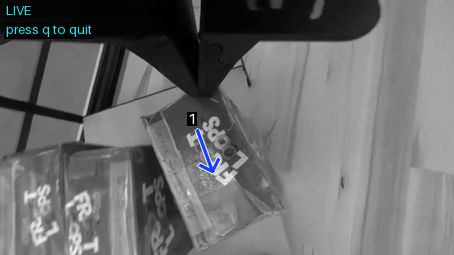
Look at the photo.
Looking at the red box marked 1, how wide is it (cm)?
Roughly 4.0 cm.
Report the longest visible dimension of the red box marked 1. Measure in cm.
Roughly 6.3 cm.
